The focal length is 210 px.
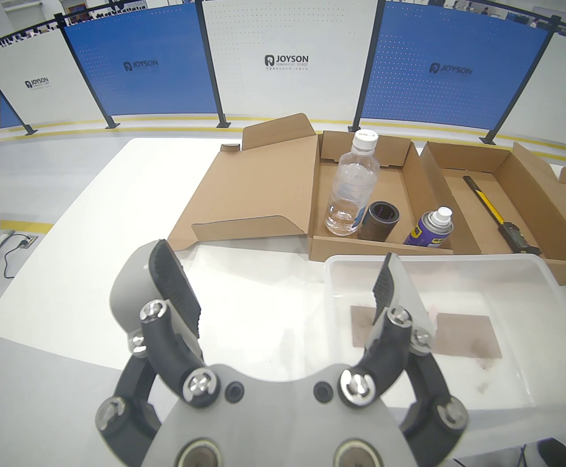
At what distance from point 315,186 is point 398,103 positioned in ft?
7.68

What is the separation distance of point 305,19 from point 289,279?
2.32m

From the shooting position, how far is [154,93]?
7.447 ft

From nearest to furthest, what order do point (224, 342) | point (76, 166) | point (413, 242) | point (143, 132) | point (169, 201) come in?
point (224, 342) → point (413, 242) → point (169, 201) → point (76, 166) → point (143, 132)

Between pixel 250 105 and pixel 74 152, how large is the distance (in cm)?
209.0

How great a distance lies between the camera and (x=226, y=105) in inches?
90.41

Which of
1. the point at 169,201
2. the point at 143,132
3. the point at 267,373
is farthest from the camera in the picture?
the point at 143,132

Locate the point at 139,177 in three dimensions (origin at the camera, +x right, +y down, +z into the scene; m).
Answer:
(-0.357, -0.168, 0.532)

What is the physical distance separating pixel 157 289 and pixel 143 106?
127.06 inches

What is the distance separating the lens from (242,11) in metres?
1.65

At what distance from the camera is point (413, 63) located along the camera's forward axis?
5.766ft

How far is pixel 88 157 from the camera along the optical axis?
7.204 ft

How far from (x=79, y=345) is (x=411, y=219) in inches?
24.29

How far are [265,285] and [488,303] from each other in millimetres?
359

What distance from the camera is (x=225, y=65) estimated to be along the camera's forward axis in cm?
198.8

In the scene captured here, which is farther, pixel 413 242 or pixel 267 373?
pixel 413 242

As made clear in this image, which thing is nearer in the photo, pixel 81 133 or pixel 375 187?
pixel 375 187

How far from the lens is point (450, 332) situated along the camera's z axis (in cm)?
29.5

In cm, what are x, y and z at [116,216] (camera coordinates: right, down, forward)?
(-35.6, -5.6, 45.1)

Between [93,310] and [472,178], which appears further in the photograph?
[472,178]

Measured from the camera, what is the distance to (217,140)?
24.53 inches

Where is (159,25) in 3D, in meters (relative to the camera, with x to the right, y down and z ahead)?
(-1.088, -1.977, 1.764)

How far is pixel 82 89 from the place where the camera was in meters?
2.29
